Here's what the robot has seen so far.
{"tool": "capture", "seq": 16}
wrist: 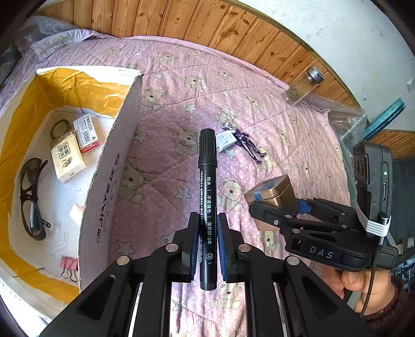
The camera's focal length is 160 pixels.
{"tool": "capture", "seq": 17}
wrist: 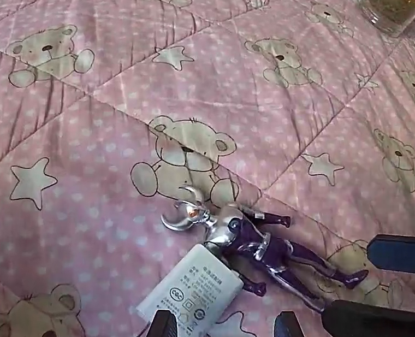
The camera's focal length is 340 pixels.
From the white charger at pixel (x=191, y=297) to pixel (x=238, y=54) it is 184 millimeters.
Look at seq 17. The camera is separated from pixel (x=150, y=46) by 231 millimeters.
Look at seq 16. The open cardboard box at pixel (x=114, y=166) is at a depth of 161 millimeters.
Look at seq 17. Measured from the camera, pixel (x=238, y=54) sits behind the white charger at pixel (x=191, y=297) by 111 millimeters.
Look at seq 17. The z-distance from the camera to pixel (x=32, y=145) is 173 millimeters.
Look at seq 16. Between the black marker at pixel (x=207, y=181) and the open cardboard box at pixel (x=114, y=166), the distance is 115 millimeters.
